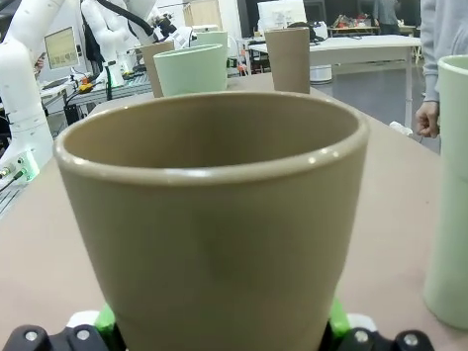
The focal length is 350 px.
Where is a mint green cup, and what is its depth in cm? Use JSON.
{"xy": [192, 69], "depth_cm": 39.5}
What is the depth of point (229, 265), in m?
0.061
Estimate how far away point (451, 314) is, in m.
0.176
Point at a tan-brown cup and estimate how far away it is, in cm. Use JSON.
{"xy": [203, 195], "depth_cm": 5.6}
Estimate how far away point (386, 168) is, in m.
0.398
